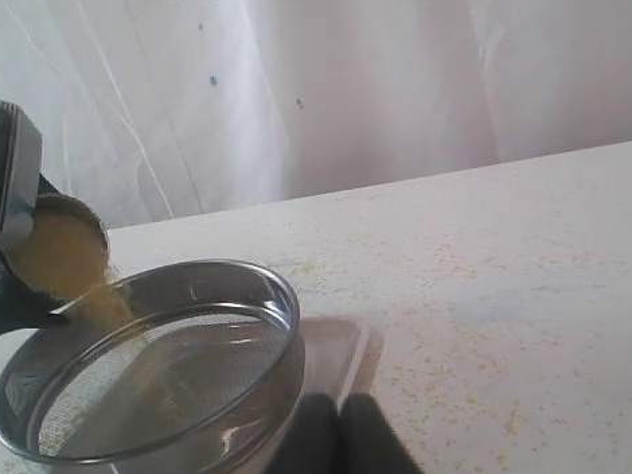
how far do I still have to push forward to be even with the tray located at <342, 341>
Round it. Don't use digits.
Thirty-four centimetres.

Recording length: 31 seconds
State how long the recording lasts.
31 seconds

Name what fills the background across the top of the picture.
a whitish sheet or curtain

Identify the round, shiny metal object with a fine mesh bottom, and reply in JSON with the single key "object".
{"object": "sieve"}

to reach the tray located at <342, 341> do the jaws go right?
Yes.

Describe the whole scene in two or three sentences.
A container held at the left is tipping orange-brown grains into a round metal sieve. The sieve is over a shallow, flat tray-like object on a pale table scattered with loose grains. A whitish sheet hangs behind the table.

